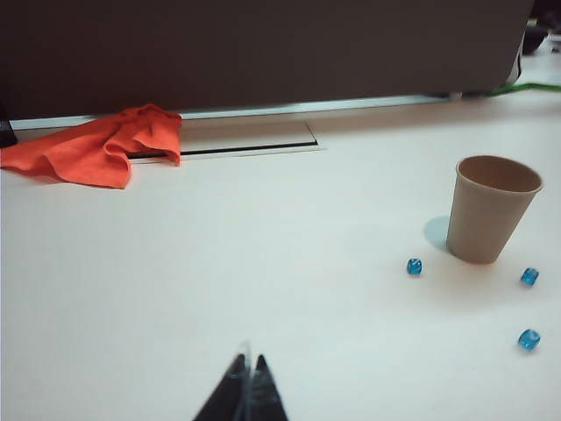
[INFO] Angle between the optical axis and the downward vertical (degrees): 54
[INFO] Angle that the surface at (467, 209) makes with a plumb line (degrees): 9
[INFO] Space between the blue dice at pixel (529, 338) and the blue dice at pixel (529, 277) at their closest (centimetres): 6.9
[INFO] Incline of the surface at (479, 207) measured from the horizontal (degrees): 82
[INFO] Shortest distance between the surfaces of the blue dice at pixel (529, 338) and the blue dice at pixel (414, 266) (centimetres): 9.9
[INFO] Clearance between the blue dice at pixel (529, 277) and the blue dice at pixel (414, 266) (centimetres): 9.6
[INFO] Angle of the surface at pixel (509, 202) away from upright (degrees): 7
